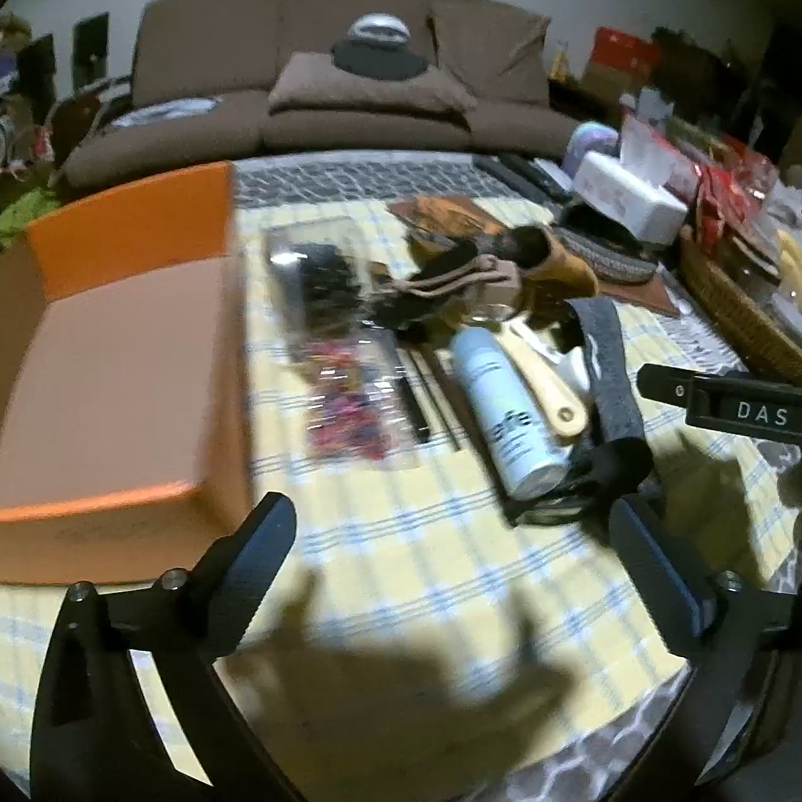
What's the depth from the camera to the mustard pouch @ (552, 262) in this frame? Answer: 25.5 centimetres or so.
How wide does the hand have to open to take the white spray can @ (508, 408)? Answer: The white spray can @ (508, 408): about 3.6 centimetres.
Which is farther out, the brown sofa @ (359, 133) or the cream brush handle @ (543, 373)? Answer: The more distant is the brown sofa.
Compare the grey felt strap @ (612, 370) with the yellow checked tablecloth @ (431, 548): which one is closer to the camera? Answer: That would be the yellow checked tablecloth.
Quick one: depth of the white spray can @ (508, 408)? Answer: Close to 21.7 centimetres.
